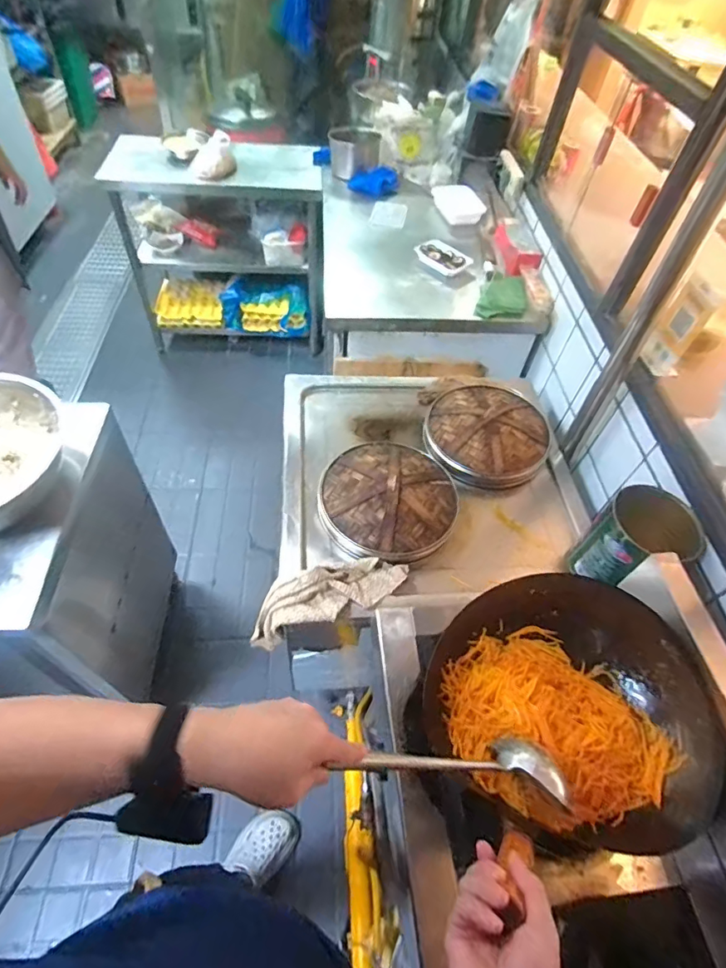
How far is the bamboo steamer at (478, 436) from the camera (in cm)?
111.2
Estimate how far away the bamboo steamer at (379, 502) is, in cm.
98.3
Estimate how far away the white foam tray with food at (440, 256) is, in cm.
144.8
